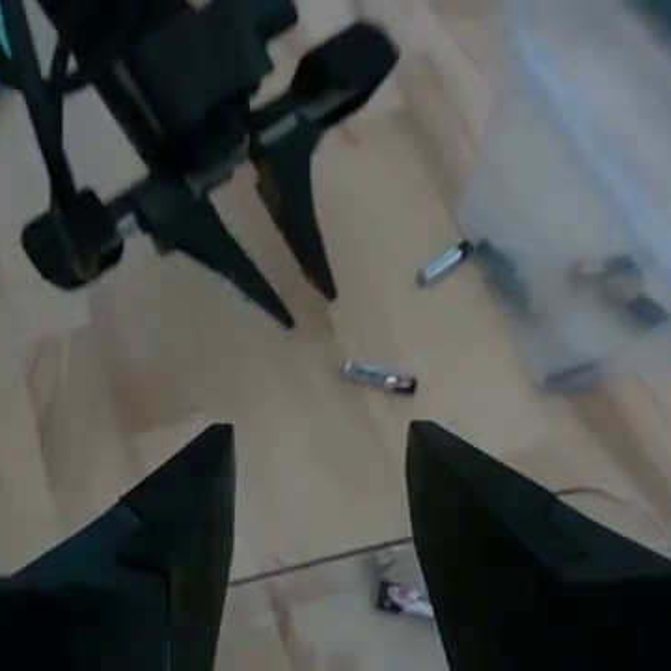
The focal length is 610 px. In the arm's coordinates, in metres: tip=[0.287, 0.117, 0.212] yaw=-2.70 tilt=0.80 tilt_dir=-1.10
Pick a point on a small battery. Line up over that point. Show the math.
Small battery: at (388, 381)
Spot straight below the gripper: (289, 559)
Error right in the picture ~ 0.060 m
Error up in the picture ~ 0.098 m
Picture right, in the arm's axes = (cos(yaw), sin(yaw)) = (cos(-2.70), sin(-2.70)) = (-0.904, -0.427)
Picture up, in the arm's axes = (-sin(yaw), cos(yaw)) = (0.427, -0.904)
Move = error right * picture right + error up * picture up = 0.060 * (-0.904, -0.427) + 0.098 * (0.427, -0.904) = (-0.012, -0.114) m
Goal = tip + move = (0.287, 0.117) + (-0.012, -0.114) = (0.275, 0.003) m
Distance to move = sqrt((-0.012)**2 + (-0.114)**2) = 0.115 m
Already lined up (within 0.02 m)? 0.115 >= 0.02, so no
